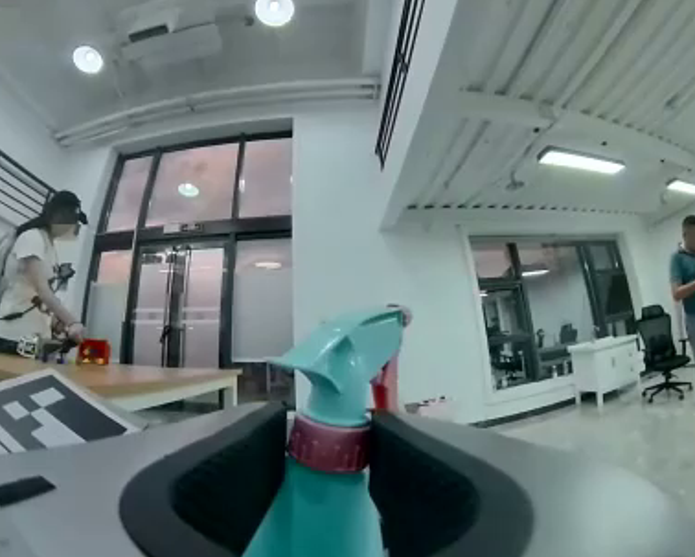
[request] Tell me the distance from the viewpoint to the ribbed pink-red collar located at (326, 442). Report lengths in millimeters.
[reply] Approximately 95 millimeters.
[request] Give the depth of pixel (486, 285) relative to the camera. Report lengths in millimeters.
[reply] About 3434 millimeters.
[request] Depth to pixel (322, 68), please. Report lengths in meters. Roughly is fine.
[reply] 3.36 meters from the camera.
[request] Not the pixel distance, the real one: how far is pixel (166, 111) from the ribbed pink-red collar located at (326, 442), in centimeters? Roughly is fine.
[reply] roughly 489 centimeters
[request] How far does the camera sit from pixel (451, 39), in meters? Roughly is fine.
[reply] That's 1.20 meters.
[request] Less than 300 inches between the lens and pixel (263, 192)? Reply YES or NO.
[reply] YES
